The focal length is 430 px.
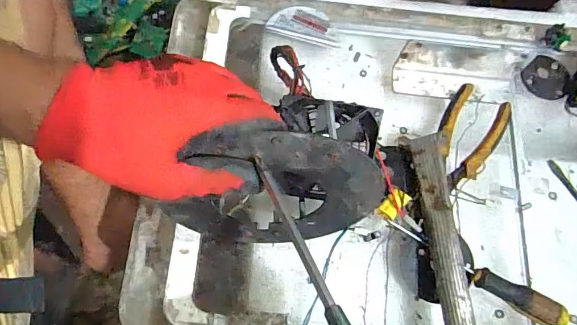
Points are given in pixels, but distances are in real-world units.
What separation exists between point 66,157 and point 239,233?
0.577ft

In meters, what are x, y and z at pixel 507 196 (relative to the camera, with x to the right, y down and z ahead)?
(0.226, 0.036, 0.460)

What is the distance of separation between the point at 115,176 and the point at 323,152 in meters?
0.132

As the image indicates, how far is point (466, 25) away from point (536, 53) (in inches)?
3.35

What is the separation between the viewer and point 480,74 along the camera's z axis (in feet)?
1.620

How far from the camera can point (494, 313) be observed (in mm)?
410

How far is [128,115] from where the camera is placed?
23.8cm

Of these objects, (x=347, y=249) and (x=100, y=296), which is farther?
(x=100, y=296)

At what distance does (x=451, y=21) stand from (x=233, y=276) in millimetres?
393

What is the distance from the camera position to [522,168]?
1.563 feet

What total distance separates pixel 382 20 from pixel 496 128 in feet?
0.591

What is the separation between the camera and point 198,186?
264 mm

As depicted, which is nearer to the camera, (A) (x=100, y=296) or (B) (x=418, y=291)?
(B) (x=418, y=291)

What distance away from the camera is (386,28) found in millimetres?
518

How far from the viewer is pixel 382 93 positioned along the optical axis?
488 millimetres

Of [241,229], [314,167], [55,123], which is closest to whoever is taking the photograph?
[55,123]

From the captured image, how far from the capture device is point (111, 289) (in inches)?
26.32

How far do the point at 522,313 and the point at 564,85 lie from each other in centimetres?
26.2

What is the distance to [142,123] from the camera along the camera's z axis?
0.784 feet

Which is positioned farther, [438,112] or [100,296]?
[100,296]

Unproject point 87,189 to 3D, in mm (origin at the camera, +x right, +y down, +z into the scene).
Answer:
(-265, 35, 543)

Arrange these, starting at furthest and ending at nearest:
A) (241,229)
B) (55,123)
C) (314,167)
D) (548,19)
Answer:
1. (548,19)
2. (241,229)
3. (314,167)
4. (55,123)

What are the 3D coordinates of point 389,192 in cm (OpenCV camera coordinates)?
(9.7, 3.0, 42.4)
